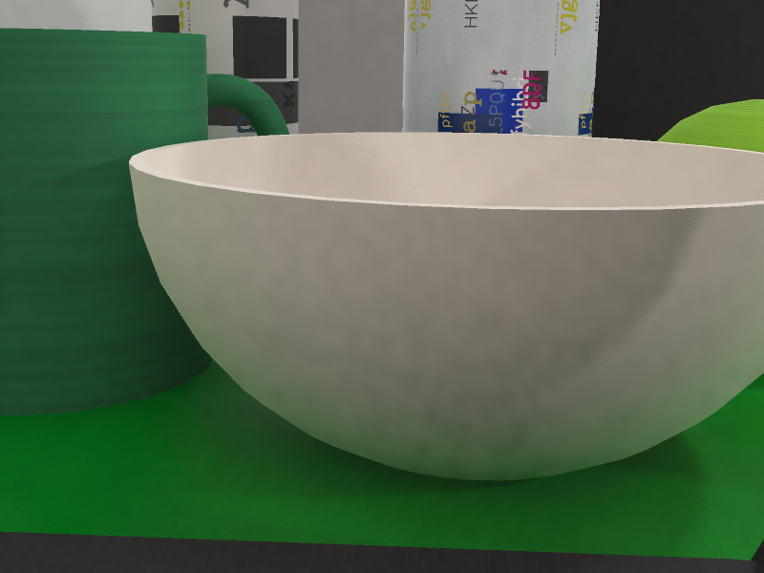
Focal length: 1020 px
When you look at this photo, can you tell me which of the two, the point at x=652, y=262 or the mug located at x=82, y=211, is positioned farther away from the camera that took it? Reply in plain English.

The mug located at x=82, y=211 is further.

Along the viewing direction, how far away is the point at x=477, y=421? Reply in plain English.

The camera is 181 mm from the point at x=477, y=421.

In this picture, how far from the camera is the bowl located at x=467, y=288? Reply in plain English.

Somewhere near 163 mm.

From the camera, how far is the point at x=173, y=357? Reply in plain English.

Roughly 270 mm.

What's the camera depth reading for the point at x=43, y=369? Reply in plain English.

Roughly 249 mm from the viewpoint.

